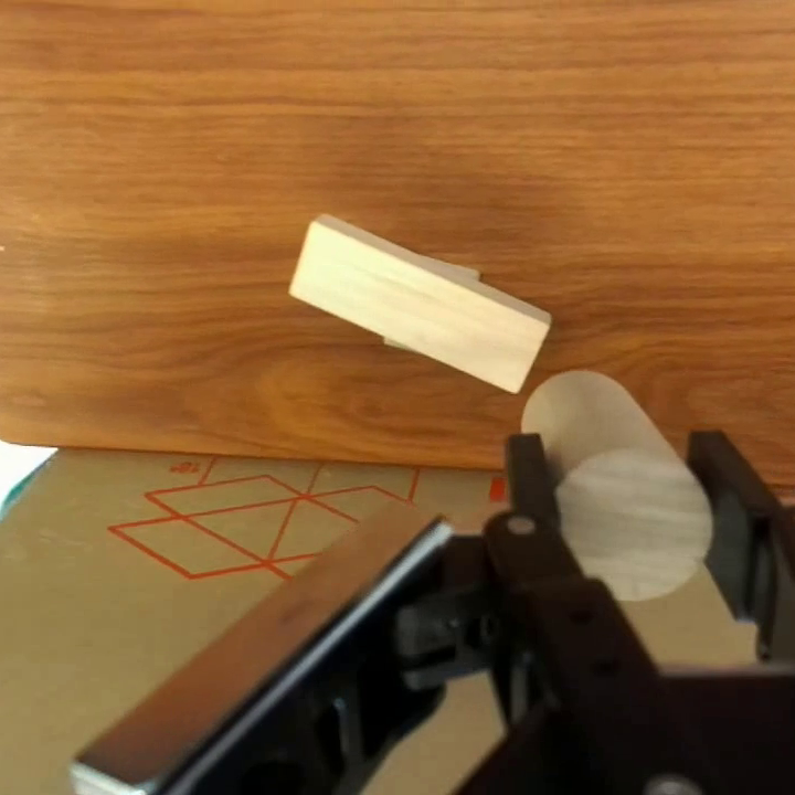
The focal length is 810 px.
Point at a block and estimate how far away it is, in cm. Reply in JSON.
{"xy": [364, 279], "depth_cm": 28.4}
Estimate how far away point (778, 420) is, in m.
0.332
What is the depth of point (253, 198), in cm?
32.5
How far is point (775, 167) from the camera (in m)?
0.293
